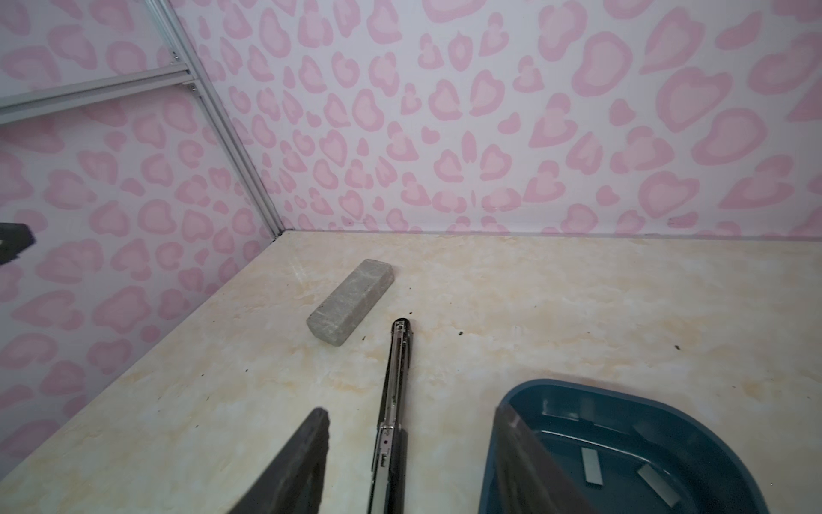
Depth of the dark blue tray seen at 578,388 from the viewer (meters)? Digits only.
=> 0.254
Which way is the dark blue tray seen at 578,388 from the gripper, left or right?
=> right
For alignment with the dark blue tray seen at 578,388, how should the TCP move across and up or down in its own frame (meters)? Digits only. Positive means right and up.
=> 0.152, -0.123
